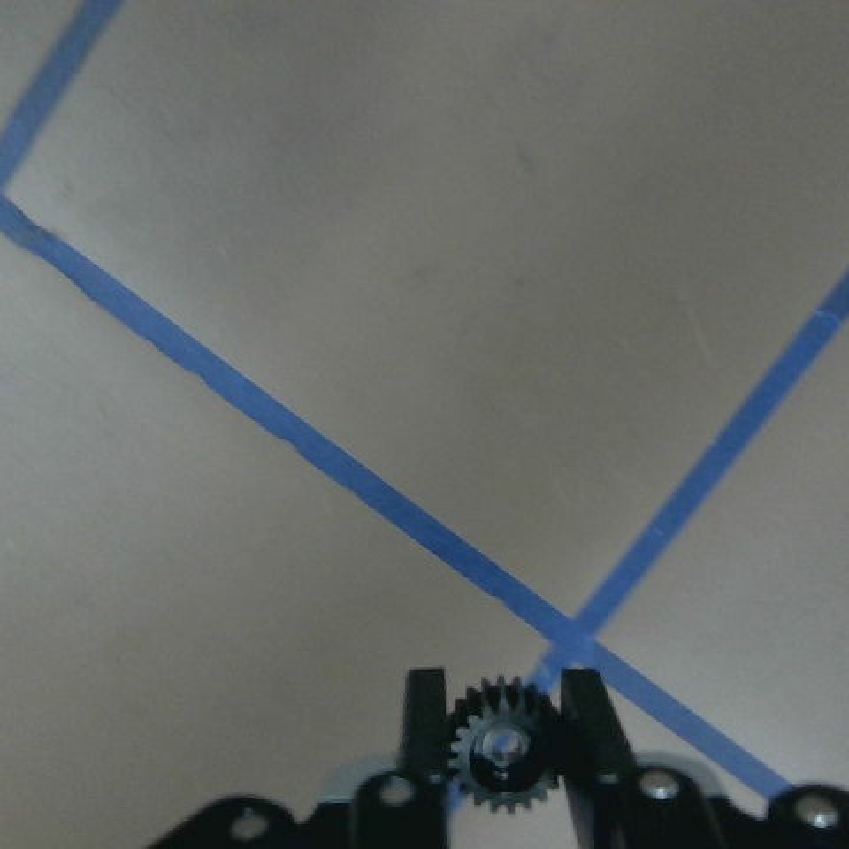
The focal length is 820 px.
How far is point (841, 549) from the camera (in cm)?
27.5
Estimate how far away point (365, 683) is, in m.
0.28
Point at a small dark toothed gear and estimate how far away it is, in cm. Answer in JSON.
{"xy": [503, 724], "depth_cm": 14.0}
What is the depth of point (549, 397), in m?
0.27
